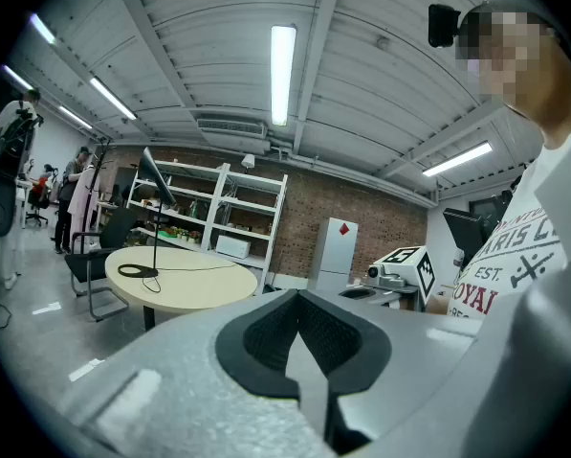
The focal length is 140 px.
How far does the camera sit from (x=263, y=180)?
2.165m

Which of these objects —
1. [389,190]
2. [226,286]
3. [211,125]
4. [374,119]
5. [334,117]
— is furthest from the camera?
[389,190]

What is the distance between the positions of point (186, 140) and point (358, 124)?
356.3 centimetres

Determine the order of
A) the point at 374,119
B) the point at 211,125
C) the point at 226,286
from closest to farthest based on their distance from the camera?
the point at 226,286 < the point at 374,119 < the point at 211,125

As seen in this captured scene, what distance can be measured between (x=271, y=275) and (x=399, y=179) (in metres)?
3.426

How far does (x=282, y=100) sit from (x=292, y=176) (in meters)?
1.596

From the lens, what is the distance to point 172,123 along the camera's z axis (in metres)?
2.316

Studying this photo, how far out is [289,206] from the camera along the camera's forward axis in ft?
9.063

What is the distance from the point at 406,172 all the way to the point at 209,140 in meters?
4.045

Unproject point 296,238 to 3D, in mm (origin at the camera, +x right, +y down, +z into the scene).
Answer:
(200, 175, 2739)

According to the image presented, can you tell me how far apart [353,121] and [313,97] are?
0.665m

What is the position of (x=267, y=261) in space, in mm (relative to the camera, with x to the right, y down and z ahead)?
(-266, 468, 2074)

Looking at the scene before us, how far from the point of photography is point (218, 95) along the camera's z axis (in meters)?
1.583

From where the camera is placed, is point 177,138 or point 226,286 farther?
point 177,138

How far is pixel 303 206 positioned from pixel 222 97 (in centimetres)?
236.3

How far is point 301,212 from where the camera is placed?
276.0 cm

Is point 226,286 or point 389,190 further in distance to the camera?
point 389,190

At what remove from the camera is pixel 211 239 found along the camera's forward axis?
2.290 m

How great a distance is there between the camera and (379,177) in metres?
2.584

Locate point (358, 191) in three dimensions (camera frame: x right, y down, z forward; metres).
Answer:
(1.549, -0.800, 2.788)

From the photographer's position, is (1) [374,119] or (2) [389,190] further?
(2) [389,190]

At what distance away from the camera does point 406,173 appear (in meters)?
2.269

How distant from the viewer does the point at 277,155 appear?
2628 mm
